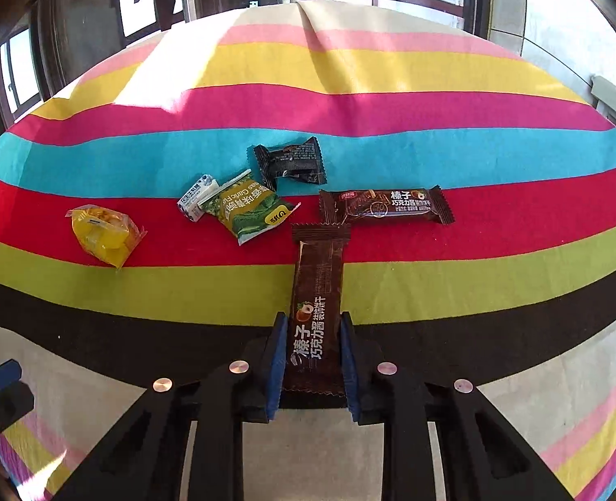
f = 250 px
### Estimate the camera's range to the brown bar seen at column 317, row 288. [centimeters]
12.6 cm

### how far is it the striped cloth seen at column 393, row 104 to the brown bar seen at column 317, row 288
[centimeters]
19.1 cm

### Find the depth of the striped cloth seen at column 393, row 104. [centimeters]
20.1 cm

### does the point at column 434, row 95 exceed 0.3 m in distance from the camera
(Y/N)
N

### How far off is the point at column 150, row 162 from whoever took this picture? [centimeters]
19.7 cm

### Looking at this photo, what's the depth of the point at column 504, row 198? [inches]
6.8 in

